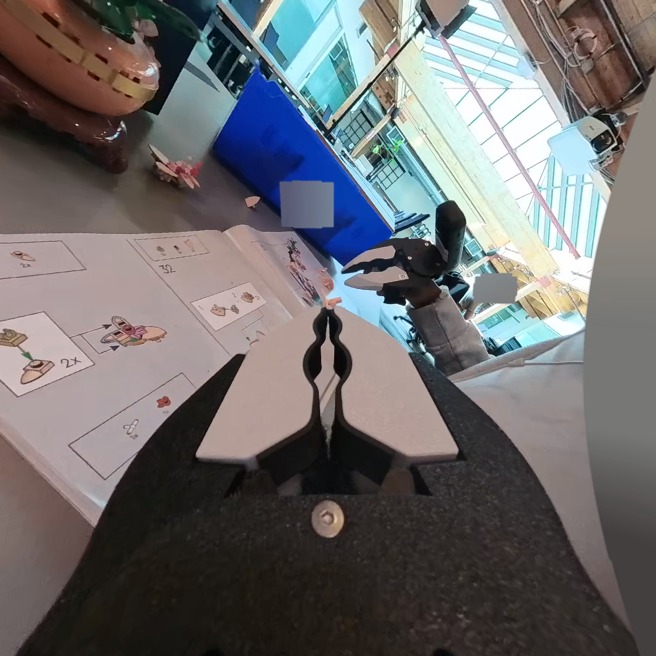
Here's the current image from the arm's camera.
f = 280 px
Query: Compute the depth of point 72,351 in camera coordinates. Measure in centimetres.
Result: 11.3 centimetres
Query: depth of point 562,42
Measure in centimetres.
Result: 291.8 centimetres
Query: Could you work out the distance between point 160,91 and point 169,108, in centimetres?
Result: 8.0 centimetres
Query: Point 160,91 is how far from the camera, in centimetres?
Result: 27.2 centimetres
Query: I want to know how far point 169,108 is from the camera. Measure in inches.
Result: 13.3 inches
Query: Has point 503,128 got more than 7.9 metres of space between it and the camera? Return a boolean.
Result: false
